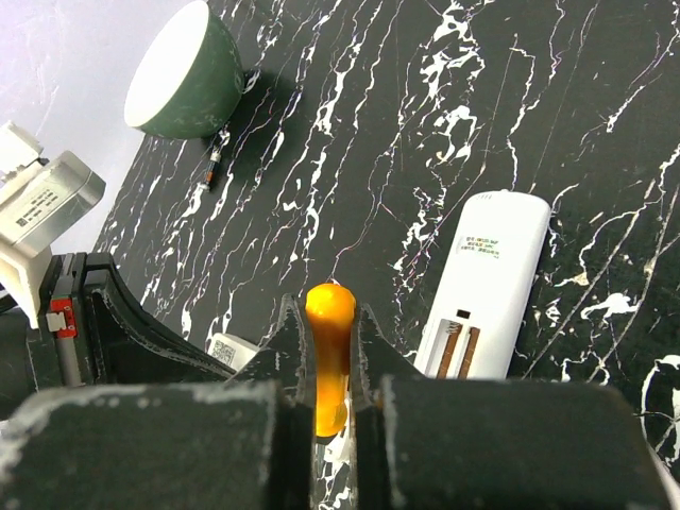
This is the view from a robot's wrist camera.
Which of these two is further from the camera: the spot at x=89, y=291, the spot at x=210, y=486? Tell me briefly. Answer: The spot at x=89, y=291 is farther.
Quick one: depth of the spot at x=306, y=27? Tell me briefly. Answer: It's about 43.2 centimeters away.
How far do you reckon the spot at x=30, y=116 is from the spot at x=210, y=486? Tell me briefly. Answer: Somewhere around 70.6 centimeters.
How far is the spot at x=197, y=97 to the spot at x=198, y=169? Tell me briefly. Answer: It comes to 8.6 centimeters.
If I'm looking through this camera, how far away is the spot at x=197, y=97? Tell me briefly. Answer: Looks like 42.0 centimeters.
